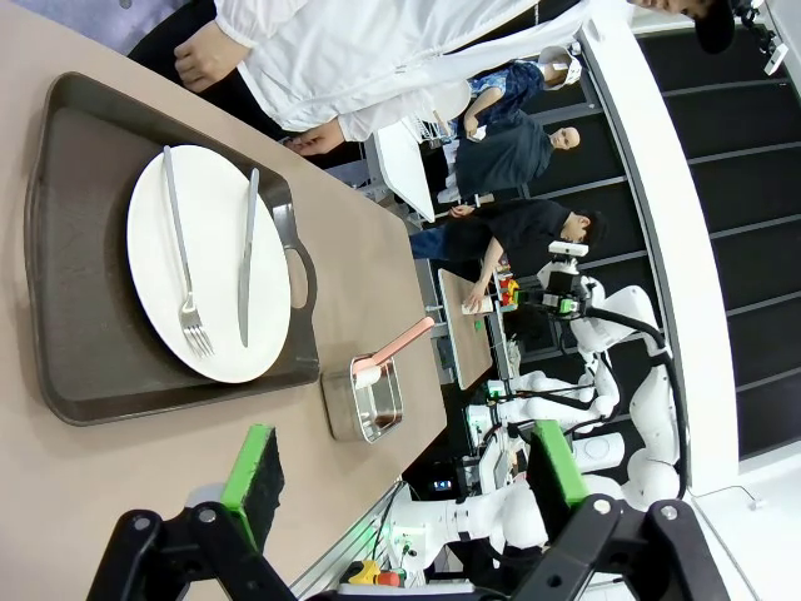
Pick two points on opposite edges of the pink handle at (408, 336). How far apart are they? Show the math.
Actual span ≈ 10.6 cm
Edge pixels: (374, 361), (432, 319)
Span in pixels = √((432 - 374)² + (361 - 319)²) = 72 px
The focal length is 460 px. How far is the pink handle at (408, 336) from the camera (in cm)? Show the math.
Distance from the camera = focal length × actual span / span in pixels = 460 × 10.6 / 72 = 67.7 cm
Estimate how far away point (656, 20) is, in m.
2.765
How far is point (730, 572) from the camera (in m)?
1.811
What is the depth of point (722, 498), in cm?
264.2
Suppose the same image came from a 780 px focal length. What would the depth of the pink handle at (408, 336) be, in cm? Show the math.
Distance from the camera = focal length × actual span / span in pixels = 780 × 10.6 / 72 = 114.8 cm
